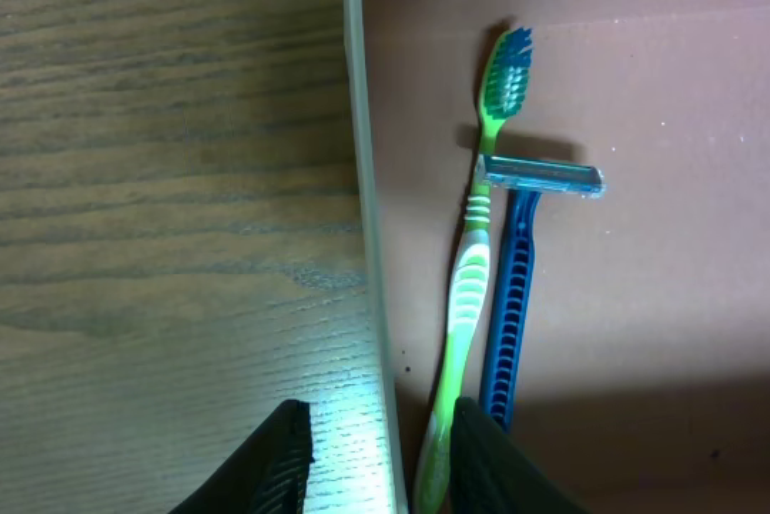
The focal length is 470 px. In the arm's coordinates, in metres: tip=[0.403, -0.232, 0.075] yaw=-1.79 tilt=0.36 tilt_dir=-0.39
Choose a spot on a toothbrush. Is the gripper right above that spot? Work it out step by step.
Toothbrush: pixel (502, 92)
Going straight down, the gripper lands at: (352, 324)
Error right in the image ~ 0.051 m
Error up in the image ~ 0.085 m
Image right, in the arm's axes = (cos(yaw), sin(yaw)) = (cos(-1.79), sin(-1.79)) = (-0.217, -0.976)
Image up, in the arm's axes = (-sin(yaw), cos(yaw)) = (0.976, -0.217)
Move = error right * image right + error up * image up = 0.051 * (-0.217, -0.976) + 0.085 * (0.976, -0.217) = (0.072, -0.068) m
Target = tip + move = (0.403, -0.232) + (0.072, -0.068) = (0.475, -0.300) m
Length of the move = sqrt(0.072**2 + (-0.068)**2) = 0.099 m
Lined up (within 0.02 m)? 0.099 >= 0.02, so no
